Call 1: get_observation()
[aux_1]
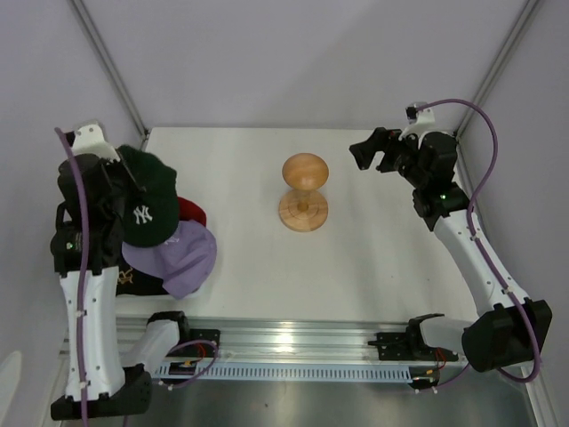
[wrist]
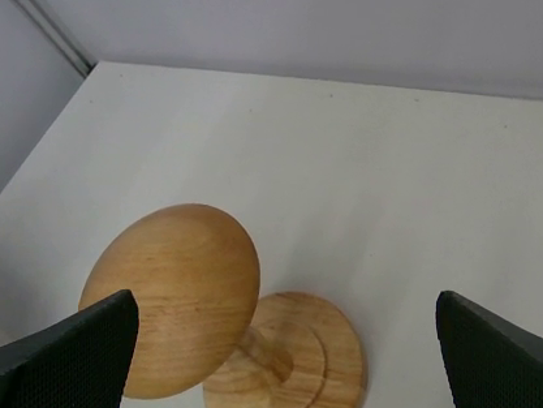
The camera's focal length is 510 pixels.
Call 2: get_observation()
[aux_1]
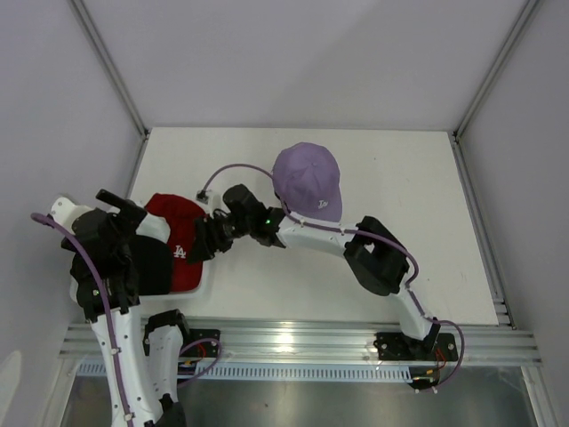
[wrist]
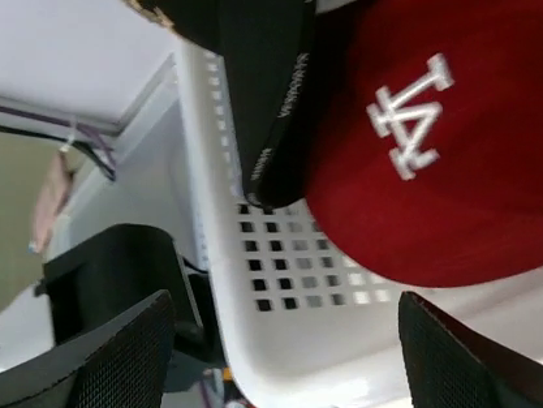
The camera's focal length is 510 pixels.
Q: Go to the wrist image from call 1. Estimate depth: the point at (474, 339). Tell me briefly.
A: 11.5 centimeters from the camera.
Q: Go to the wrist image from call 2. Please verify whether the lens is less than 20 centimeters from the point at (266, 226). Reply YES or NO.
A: NO.
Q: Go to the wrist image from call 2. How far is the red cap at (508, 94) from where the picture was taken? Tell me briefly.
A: Maybe 14.6 centimeters.
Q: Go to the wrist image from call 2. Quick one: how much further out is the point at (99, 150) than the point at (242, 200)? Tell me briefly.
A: My estimate is 37.4 centimeters.
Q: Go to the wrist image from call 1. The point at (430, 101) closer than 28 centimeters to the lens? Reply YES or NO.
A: NO.
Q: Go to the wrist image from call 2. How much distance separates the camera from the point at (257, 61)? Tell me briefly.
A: About 17.8 centimeters.
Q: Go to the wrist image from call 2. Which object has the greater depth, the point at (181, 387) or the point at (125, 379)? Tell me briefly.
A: The point at (181, 387) is more distant.
